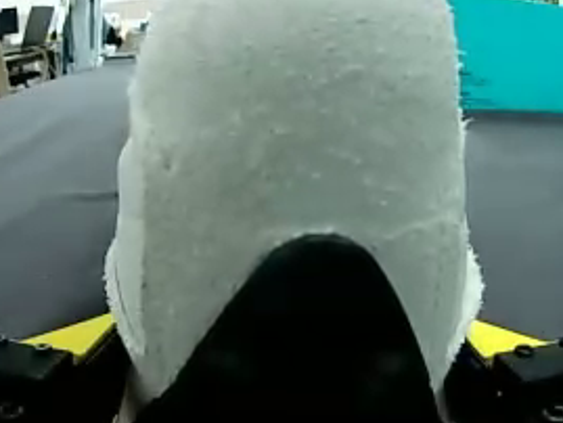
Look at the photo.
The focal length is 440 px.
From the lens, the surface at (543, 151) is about 32.8 cm away.
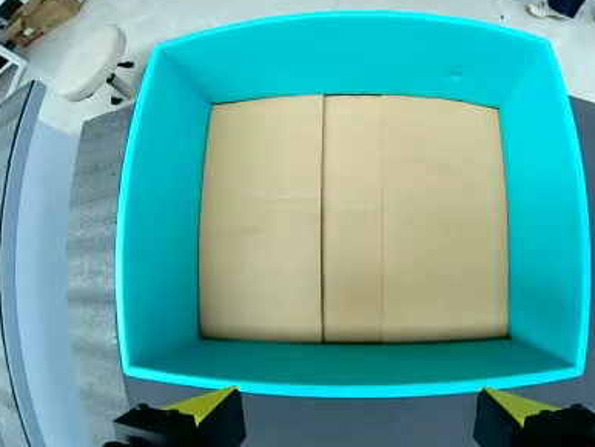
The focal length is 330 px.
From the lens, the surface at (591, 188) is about 29.2 cm away.
